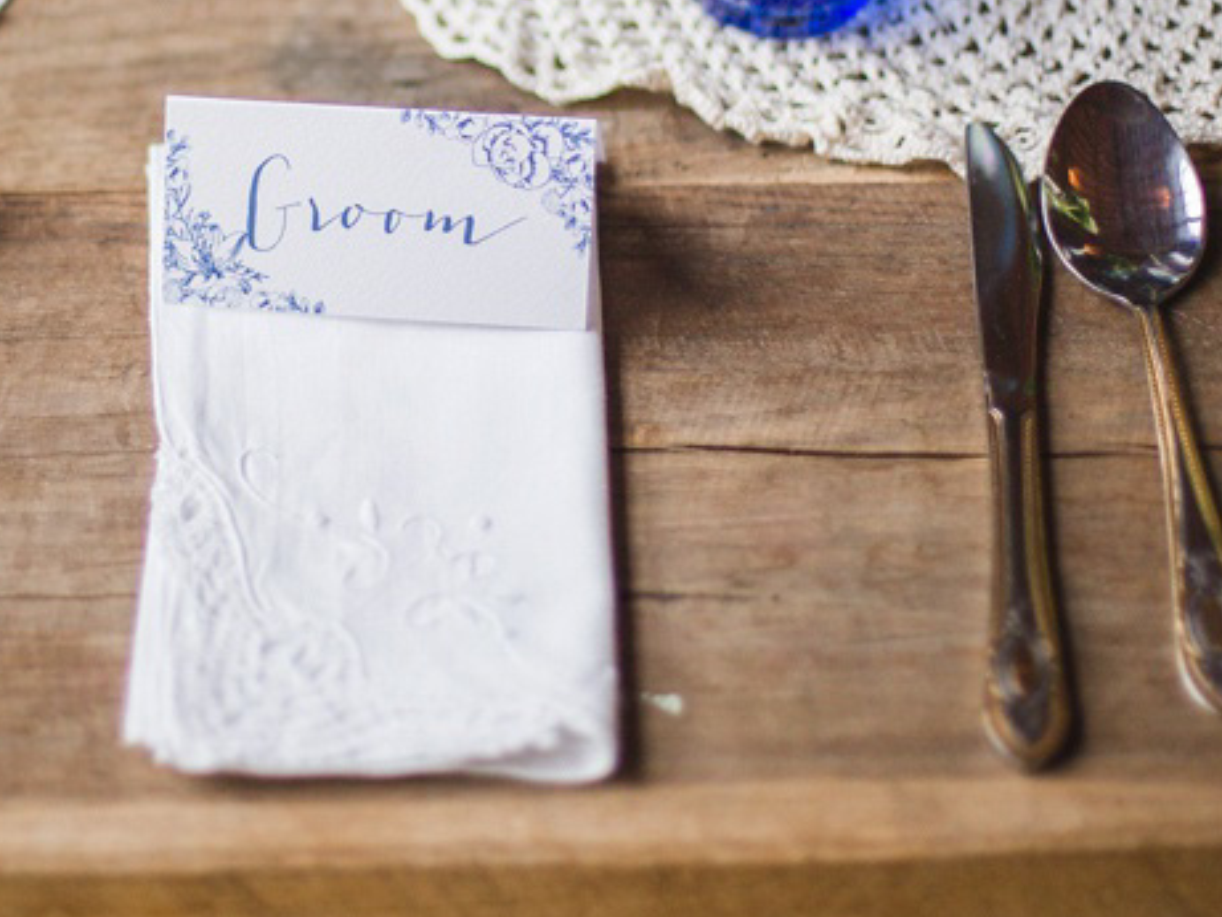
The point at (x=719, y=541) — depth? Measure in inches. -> 34.2 inches
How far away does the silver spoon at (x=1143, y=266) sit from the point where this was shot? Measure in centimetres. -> 92.1 centimetres
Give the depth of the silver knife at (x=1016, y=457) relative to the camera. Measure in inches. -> 34.6 inches
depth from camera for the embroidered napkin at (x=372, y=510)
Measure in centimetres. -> 86.5 centimetres
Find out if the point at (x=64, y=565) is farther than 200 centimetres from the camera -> No
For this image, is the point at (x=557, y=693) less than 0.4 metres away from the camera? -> No
